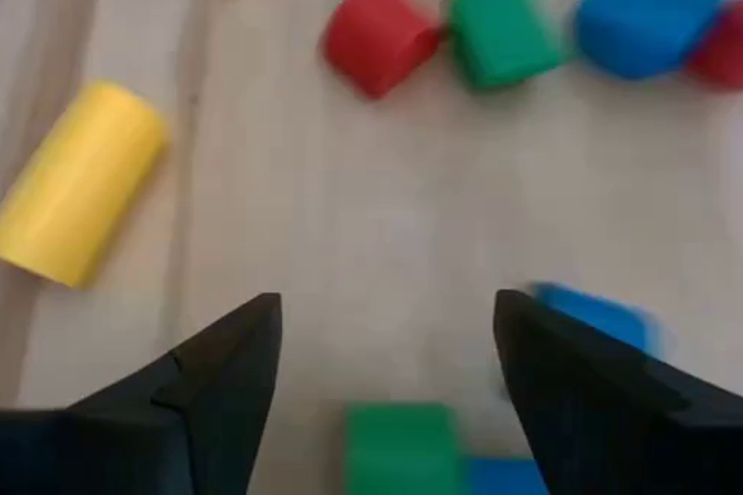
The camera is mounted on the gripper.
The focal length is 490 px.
**Question:** Does nudging the yellow cylinder near [50, 230] toward the right edge of the picture mean closing in on the light-blue block near [647, 12] sideways?
**Answer:** yes

**Question:** If you number the objects in this photo along a horizontal line so that the yellow cylinder near [50, 230] gets a smaller number than the light-blue block near [647, 12], do you start counting from the left or right?
**Answer:** left

**Question:** To slide the green block near [503, 35] away from the centre of the photo, which side of it should you push on, right or left?
**Answer:** left

